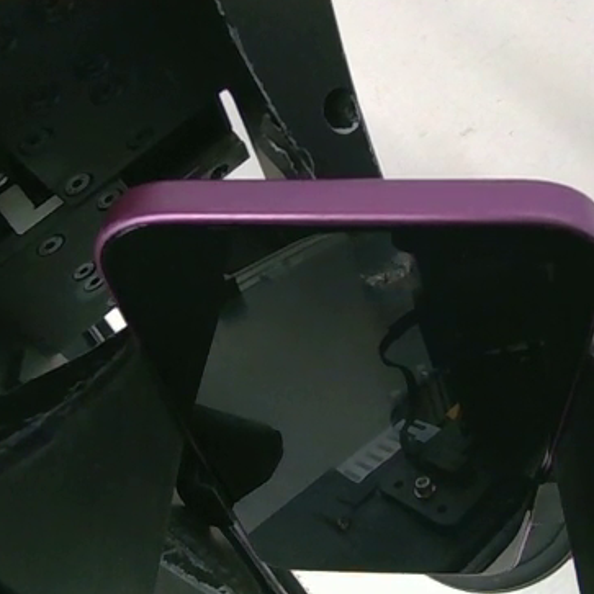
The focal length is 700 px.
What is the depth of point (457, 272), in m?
0.10
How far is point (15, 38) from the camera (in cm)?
10.5
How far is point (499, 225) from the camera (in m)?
0.09
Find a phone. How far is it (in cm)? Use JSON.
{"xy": [370, 355], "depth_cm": 11.1}
